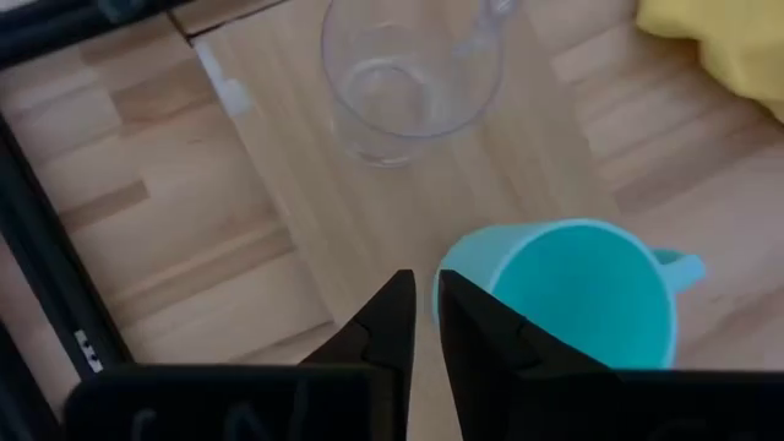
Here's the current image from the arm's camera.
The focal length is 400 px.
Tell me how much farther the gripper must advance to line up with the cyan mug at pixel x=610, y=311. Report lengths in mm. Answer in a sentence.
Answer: Only counting the approach direction, the cyan mug at pixel x=610, y=311 is forward of the fingertip plane by 66 millimeters.
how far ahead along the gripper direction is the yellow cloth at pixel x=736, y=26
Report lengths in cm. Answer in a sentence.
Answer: The axial distance from the jaws to the yellow cloth at pixel x=736, y=26 is 21.6 centimeters.
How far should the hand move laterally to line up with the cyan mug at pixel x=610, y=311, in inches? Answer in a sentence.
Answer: I need to move sideways to line up with the cyan mug at pixel x=610, y=311, and the move is 3.6 inches right.
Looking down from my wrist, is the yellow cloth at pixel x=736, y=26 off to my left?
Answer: No
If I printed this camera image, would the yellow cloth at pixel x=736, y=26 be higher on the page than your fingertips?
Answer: Yes.
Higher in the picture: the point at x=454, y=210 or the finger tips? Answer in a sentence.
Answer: The point at x=454, y=210 is higher in the picture.
